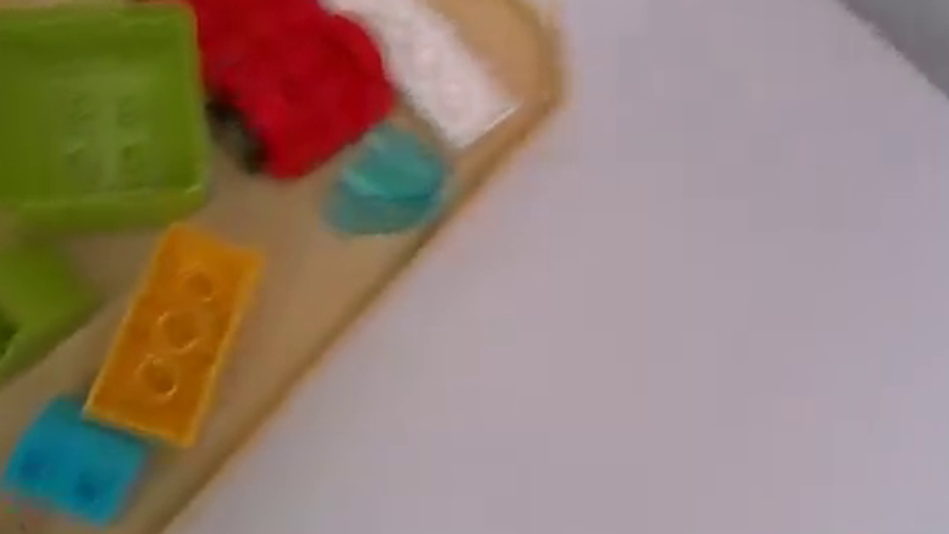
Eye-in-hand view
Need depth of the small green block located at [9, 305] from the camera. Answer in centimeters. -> 23.1
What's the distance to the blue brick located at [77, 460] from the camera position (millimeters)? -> 228
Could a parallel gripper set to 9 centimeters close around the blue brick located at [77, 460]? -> Yes
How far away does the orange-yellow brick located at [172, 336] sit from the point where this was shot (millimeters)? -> 248
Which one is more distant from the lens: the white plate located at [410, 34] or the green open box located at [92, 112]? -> white plate
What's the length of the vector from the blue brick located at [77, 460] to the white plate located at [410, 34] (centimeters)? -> 18.9
